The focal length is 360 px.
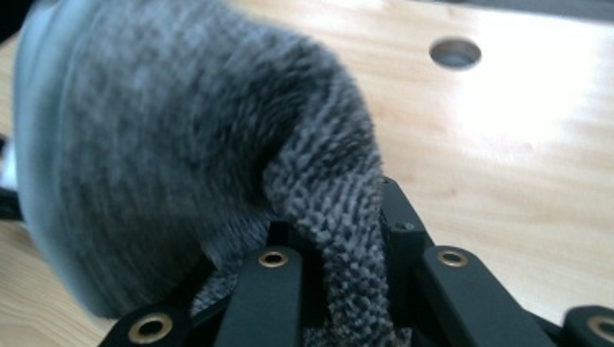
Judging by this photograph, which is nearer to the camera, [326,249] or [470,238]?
[326,249]

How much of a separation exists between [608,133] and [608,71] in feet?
0.257

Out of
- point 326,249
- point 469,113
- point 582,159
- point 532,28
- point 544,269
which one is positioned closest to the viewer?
point 326,249

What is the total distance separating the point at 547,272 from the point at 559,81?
190 millimetres

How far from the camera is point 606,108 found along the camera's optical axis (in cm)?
29.4

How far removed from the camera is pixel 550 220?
0.805 feet

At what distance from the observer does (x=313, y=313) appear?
0.080 m

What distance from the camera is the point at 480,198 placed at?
0.860ft

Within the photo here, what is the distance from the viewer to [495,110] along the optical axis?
0.309m

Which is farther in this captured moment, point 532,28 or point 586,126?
point 532,28

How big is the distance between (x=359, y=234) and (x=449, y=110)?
10.88 inches

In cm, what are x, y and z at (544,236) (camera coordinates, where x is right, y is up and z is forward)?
(16.3, -4.3, 24.0)

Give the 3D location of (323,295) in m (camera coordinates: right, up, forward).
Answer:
(0.004, -0.027, 0.079)

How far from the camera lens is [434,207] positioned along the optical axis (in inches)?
10.37

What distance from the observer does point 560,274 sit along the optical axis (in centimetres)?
22.4

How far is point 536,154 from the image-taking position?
27.8cm

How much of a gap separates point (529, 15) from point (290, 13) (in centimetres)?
26.6
